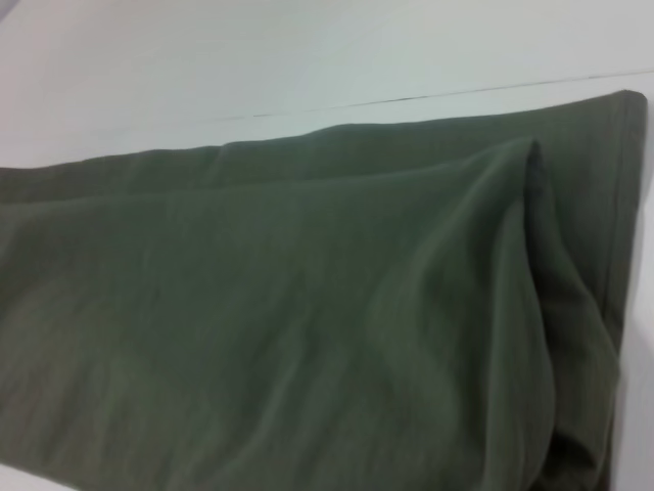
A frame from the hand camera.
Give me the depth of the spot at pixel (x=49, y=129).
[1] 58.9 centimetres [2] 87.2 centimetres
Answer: [1]
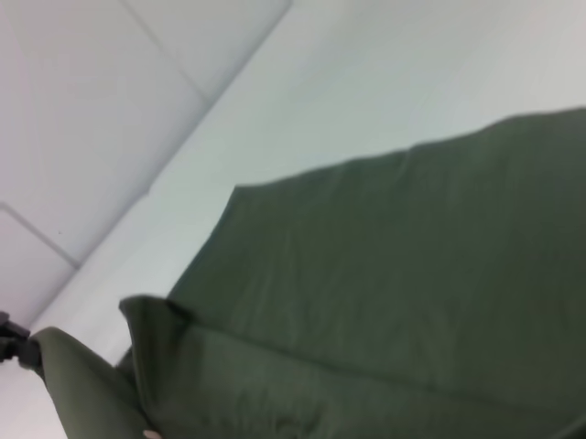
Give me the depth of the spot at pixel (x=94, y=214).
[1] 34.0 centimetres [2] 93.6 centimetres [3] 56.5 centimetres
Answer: [2]
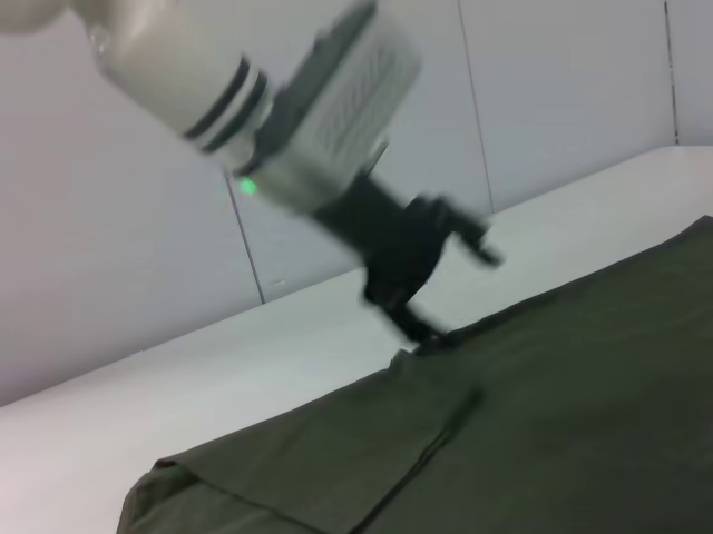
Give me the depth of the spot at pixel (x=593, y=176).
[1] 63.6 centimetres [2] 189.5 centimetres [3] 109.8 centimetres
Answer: [3]
